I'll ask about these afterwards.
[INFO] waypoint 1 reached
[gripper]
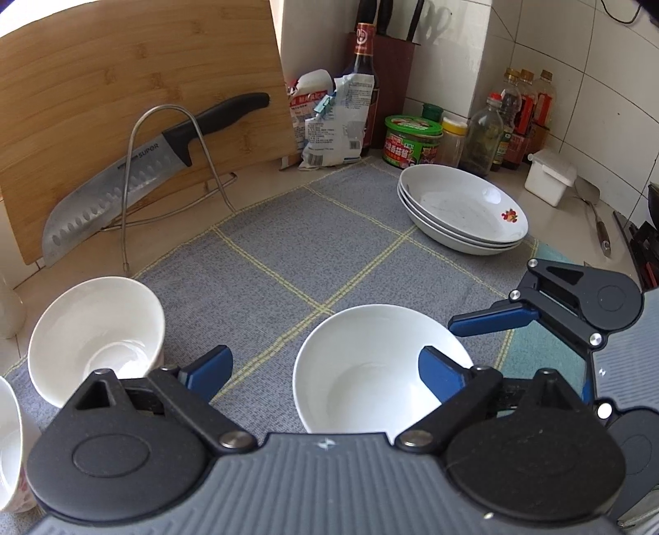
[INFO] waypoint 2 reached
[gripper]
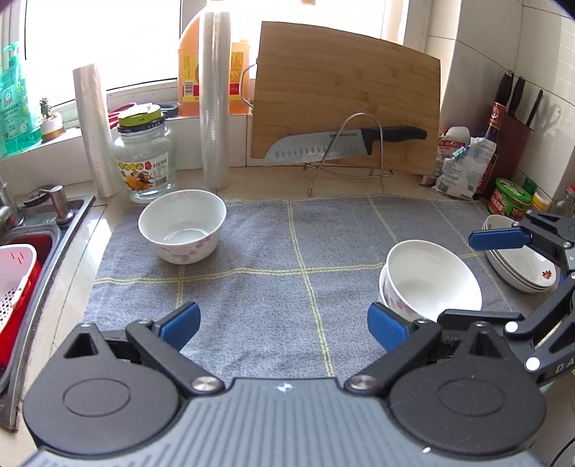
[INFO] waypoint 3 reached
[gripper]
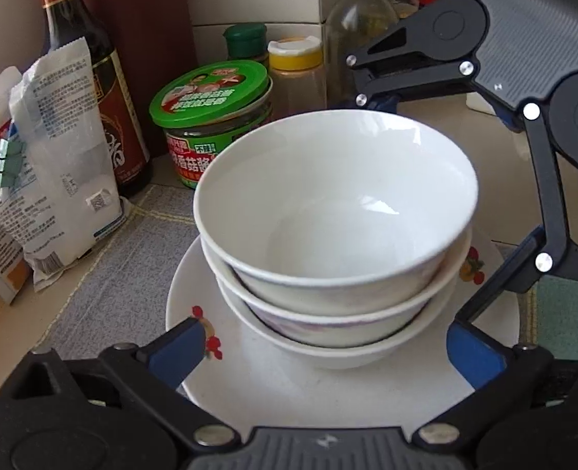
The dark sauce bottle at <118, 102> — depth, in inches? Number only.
11.0
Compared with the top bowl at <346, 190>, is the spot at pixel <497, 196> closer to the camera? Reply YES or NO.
NO
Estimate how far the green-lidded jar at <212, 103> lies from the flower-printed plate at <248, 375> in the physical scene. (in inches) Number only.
7.6
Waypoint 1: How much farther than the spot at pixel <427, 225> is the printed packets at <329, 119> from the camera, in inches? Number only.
4.0
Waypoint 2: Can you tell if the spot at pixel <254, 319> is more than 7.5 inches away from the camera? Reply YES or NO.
YES
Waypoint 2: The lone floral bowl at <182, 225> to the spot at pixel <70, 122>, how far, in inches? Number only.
18.1
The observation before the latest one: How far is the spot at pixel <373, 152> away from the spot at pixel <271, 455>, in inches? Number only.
18.3
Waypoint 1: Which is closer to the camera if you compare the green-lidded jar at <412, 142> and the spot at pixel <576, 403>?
spot at pixel <576, 403>
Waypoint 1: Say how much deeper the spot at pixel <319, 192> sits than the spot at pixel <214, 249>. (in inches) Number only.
3.9
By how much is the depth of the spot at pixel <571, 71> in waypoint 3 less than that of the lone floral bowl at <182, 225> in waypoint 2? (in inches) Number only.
9.0
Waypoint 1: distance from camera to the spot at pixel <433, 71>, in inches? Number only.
18.9
